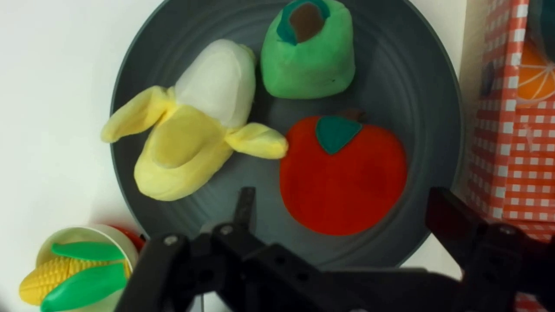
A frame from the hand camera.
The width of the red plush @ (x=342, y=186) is 0.08 m.
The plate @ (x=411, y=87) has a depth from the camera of 0.24 m.
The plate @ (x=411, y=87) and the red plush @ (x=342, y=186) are 0.11 m apart.
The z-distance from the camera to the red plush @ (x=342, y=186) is 0.19 m.
